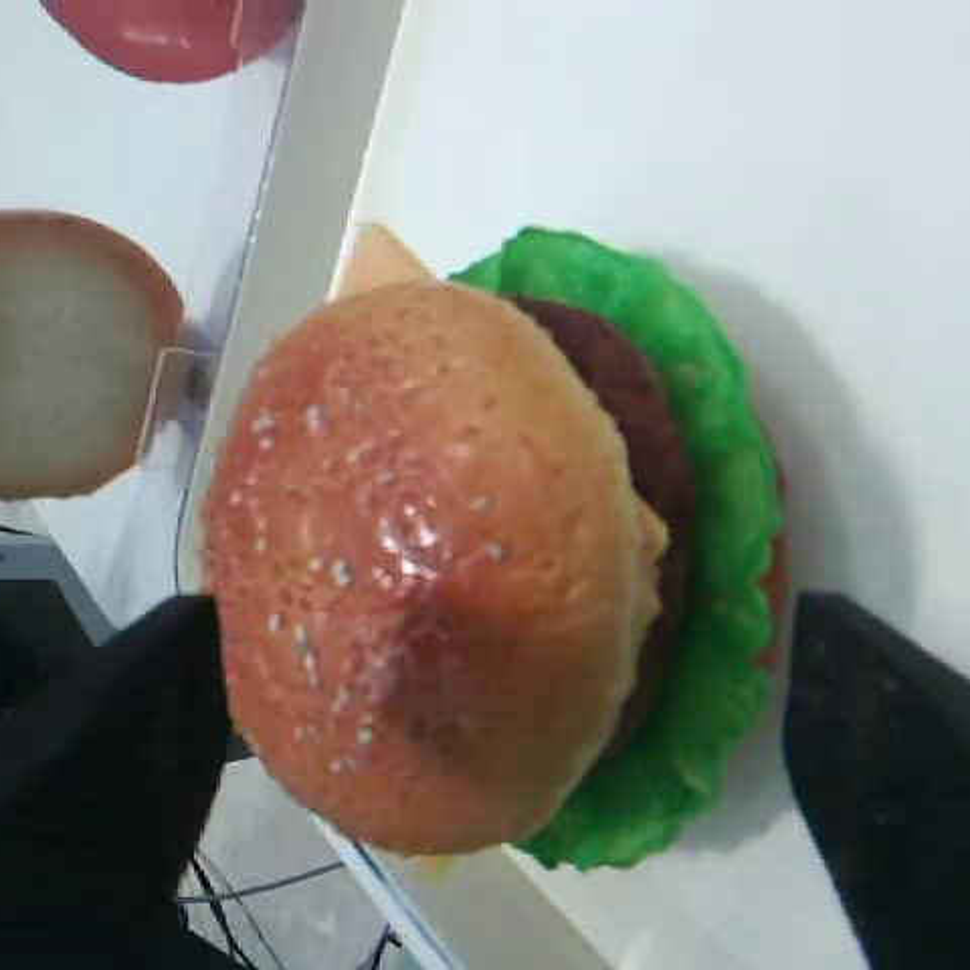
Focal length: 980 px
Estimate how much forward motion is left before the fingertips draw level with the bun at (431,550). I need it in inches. 0.6 in
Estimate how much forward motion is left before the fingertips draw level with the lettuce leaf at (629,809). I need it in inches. 1.3 in
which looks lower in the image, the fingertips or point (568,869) point (568,869)
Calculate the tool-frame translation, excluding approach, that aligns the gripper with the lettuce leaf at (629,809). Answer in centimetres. right 2.2 cm; down 5.4 cm
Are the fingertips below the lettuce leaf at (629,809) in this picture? no
